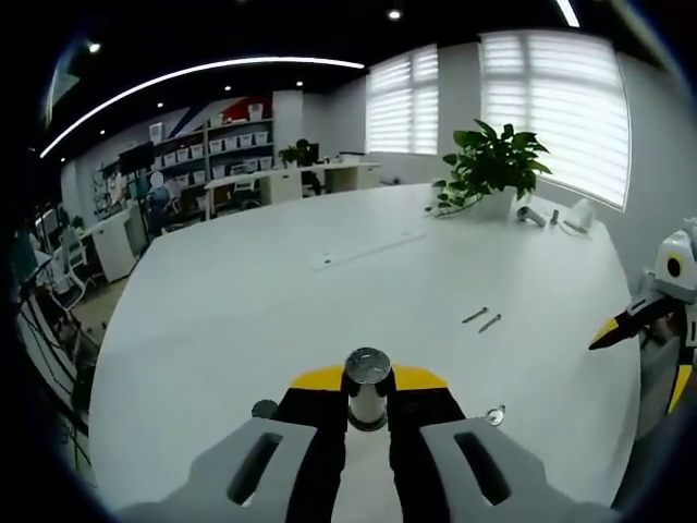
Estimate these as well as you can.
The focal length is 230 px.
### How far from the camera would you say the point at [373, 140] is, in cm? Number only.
370.1

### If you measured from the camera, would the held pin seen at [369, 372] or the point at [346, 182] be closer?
held pin seen at [369, 372]

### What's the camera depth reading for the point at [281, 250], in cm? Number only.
48.2

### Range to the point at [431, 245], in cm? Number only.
49.8

